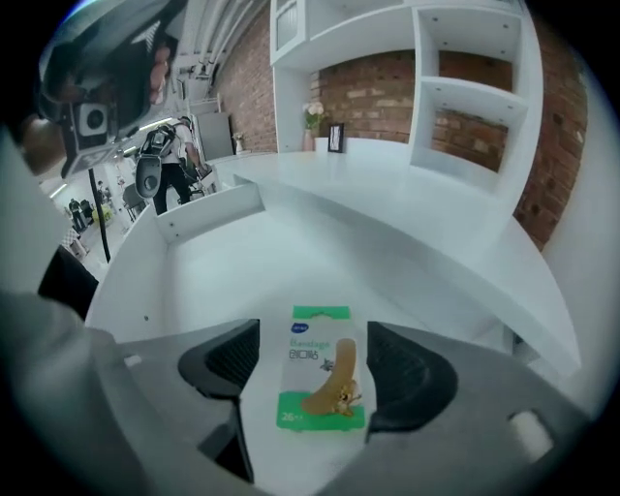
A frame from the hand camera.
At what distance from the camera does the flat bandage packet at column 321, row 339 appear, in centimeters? 14.9 cm
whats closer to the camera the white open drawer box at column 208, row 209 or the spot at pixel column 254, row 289 the spot at pixel column 254, row 289
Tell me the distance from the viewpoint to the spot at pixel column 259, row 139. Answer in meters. 1.523 m
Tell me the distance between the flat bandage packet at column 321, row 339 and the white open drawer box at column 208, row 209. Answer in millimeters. 396 mm
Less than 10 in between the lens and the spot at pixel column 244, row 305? yes
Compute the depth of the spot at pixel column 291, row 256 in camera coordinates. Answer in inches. 10.3 in
